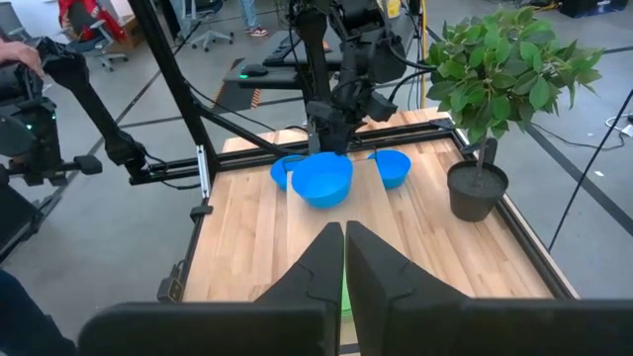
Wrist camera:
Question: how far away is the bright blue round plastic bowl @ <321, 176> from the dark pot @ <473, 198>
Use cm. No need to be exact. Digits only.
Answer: 31

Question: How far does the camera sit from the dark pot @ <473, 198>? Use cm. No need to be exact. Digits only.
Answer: 66

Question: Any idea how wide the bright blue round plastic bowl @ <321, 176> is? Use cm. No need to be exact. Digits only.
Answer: 11

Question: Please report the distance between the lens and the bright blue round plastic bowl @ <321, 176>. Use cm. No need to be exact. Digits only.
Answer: 64

